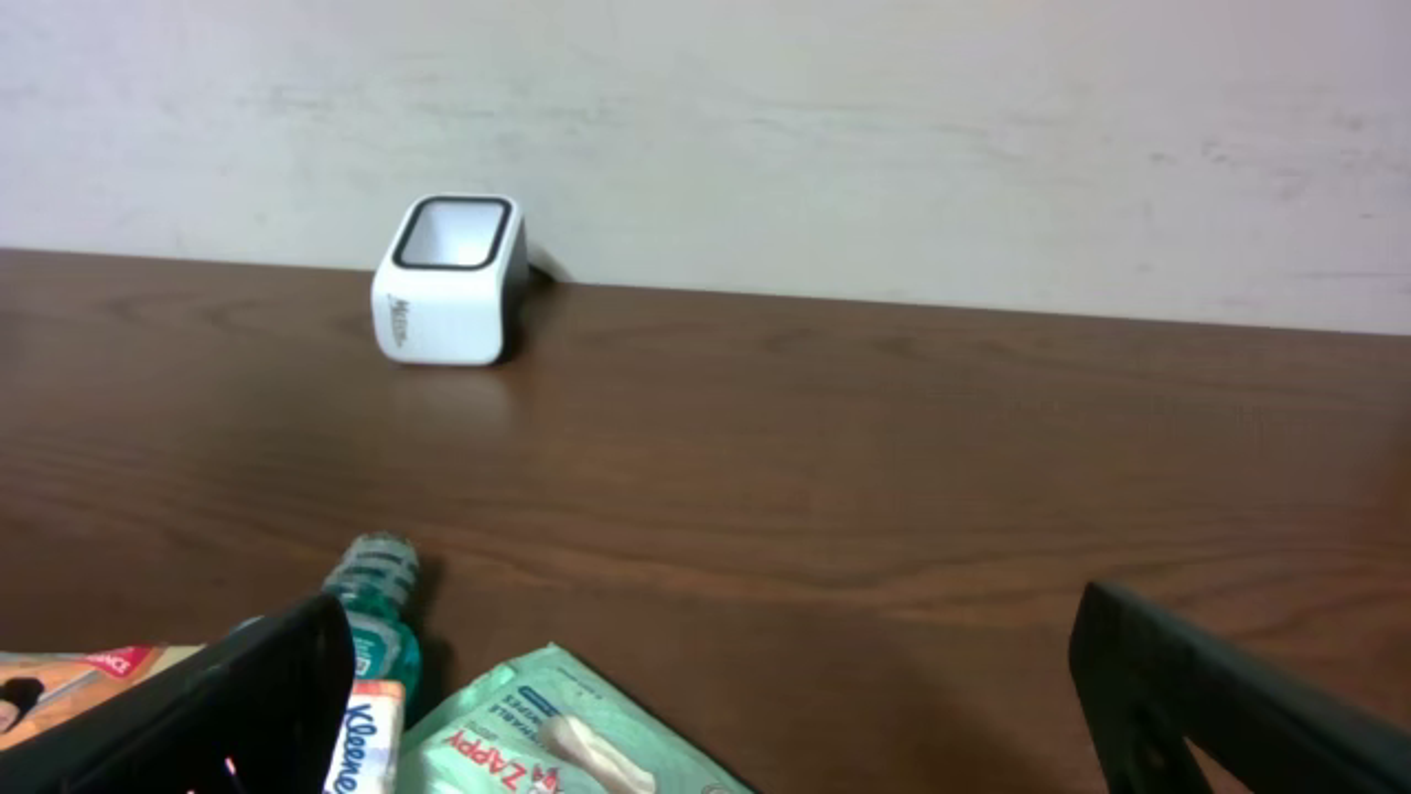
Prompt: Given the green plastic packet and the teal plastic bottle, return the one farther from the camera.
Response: teal plastic bottle

